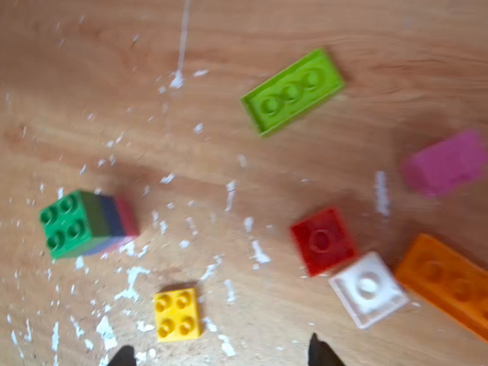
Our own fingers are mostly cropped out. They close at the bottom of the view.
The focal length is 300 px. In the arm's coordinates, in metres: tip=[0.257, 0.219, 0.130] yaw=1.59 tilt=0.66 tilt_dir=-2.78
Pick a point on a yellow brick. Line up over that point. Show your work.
Yellow brick: pixel (178, 315)
Where the gripper would land: (269, 294)
Gap right in the image: about -0.063 m
Gap up in the image: about -0.015 m
Image right, in the arm's axes = (cos(yaw), sin(yaw)) = (cos(1.59), sin(1.59)) = (-0.019, 1.000)
Image up, in the arm's axes = (-sin(yaw), cos(yaw)) = (-1.000, -0.019)
Move = gap right * image right + gap up * image up = -0.063 * (-0.019, 1.000) + (-0.015) * (-1.000, -0.019) = (0.016, -0.063) m
New position = tip + move = (0.257, 0.219) + (0.016, -0.063) = (0.273, 0.156) m
Distance to move = sqrt(0.016^2 + (-0.063)^2) = 0.065 m
Lined up before the move (within 0.02 m)? 0.065 >= 0.02, so no
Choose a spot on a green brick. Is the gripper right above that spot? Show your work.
Green brick: pixel (67, 224)
Where the gripper would land: (269, 294)
Gap right in the image: about -0.118 m
Gap up in the image: about 0.043 m
Image right, in the arm's axes = (cos(yaw), sin(yaw)) = (cos(1.59), sin(1.59)) = (-0.019, 1.000)
Image up, in the arm's axes = (-sin(yaw), cos(yaw)) = (-1.000, -0.019)
Move = gap right * image right + gap up * image up = -0.118 * (-0.019, 1.000) + 0.043 * (-1.000, -0.019) = (-0.041, -0.119) m
New position = tip + move = (0.257, 0.219) + (-0.041, -0.119) = (0.216, 0.100) m
Distance to move = sqrt((-0.041)^2 + (-0.119)^2) = 0.126 m
Lined up (within 0.02 m)? 0.126 >= 0.02, so no
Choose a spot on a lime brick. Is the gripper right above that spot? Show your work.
Lime brick: pixel (293, 88)
Where the gripper would land: (269, 294)
Gap right in the image: about 0.022 m
Gap up in the image: about 0.135 m
Image right, in the arm's axes = (cos(yaw), sin(yaw)) = (cos(1.59), sin(1.59)) = (-0.019, 1.000)
Image up, in the arm's axes = (-sin(yaw), cos(yaw)) = (-1.000, -0.019)
Move = gap right * image right + gap up * image up = 0.022 * (-0.019, 1.000) + 0.135 * (-1.000, -0.019) = (-0.135, 0.019) m
New position = tip + move = (0.257, 0.219) + (-0.135, 0.019) = (0.122, 0.238) m
Distance to move = sqrt((-0.135)^2 + 0.019^2) = 0.136 m
Lined up (within 0.02 m)? 0.136 >= 0.02, so no
